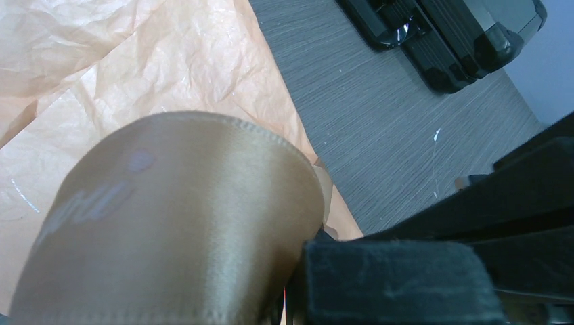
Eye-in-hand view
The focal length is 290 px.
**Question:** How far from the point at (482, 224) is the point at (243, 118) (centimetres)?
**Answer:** 16.4 cm

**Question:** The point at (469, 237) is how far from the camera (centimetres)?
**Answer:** 11.9 cm

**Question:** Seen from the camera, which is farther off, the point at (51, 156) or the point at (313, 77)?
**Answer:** The point at (313, 77)

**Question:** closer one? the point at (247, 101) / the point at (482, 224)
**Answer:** The point at (482, 224)

